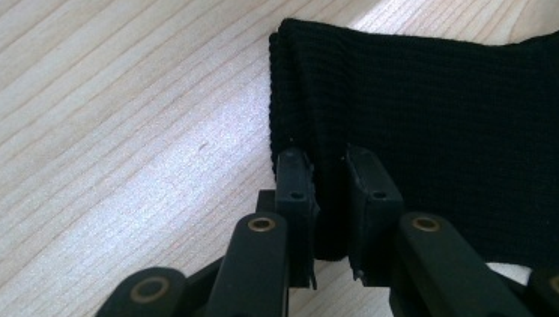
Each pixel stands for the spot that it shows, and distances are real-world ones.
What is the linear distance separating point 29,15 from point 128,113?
0.050m

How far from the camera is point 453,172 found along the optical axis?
0.096m

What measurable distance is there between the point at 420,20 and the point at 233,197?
96 mm

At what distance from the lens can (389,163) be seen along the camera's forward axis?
9.7cm

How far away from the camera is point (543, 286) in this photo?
0.173 ft

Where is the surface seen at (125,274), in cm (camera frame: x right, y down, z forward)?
(-5.2, 3.9, 11.3)

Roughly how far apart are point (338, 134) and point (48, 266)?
10.6 cm

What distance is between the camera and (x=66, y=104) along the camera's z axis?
4.59 inches

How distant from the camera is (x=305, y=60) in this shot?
0.306 feet

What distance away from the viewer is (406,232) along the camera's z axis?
67 mm

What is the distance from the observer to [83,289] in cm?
11.2

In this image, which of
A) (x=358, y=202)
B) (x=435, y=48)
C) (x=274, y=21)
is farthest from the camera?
(x=274, y=21)

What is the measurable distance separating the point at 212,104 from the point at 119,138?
0.035 meters

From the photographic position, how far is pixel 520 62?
9.8 centimetres

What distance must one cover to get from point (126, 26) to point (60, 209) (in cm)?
6.8

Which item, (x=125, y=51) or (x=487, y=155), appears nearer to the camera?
(x=487, y=155)

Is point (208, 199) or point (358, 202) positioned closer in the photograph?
point (358, 202)

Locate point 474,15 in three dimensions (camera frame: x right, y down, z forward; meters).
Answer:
(0.075, -0.055, 0.121)

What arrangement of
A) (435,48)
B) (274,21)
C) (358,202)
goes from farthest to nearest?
1. (274,21)
2. (435,48)
3. (358,202)

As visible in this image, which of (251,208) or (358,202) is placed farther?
(251,208)

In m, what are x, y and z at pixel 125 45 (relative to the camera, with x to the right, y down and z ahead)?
(-0.055, -0.041, 0.118)

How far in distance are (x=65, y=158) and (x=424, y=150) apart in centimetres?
11.9

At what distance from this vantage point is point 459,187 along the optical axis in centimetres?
9.6
